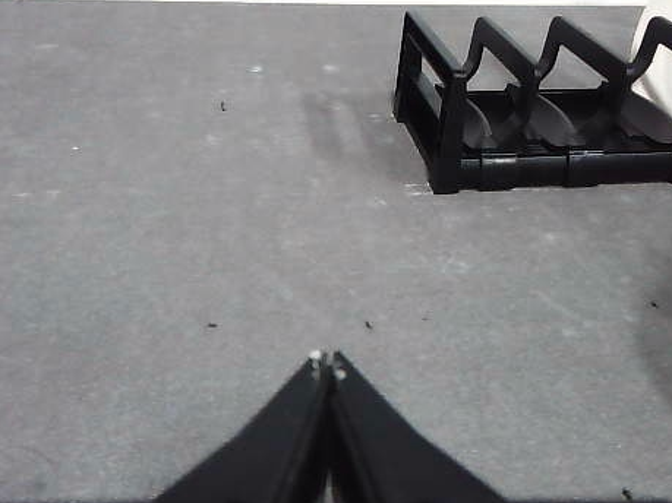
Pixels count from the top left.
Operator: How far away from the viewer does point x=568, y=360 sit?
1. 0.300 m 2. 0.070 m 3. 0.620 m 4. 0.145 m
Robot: 1. 0.300 m
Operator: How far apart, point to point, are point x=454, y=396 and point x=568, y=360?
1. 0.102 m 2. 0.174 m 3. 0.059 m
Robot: 3. 0.059 m
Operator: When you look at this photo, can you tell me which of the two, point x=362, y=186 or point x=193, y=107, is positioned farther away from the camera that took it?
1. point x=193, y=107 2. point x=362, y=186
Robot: 1. point x=193, y=107
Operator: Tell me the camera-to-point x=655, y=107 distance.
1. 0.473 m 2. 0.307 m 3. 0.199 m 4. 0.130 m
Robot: 1. 0.473 m
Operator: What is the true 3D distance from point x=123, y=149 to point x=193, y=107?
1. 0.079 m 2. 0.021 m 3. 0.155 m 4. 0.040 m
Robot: 1. 0.079 m
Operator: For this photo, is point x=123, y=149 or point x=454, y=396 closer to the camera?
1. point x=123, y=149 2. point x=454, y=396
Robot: 2. point x=454, y=396
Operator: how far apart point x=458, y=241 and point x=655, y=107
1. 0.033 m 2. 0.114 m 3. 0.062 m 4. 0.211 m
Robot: 4. 0.211 m
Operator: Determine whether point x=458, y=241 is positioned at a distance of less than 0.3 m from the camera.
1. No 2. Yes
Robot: 1. No
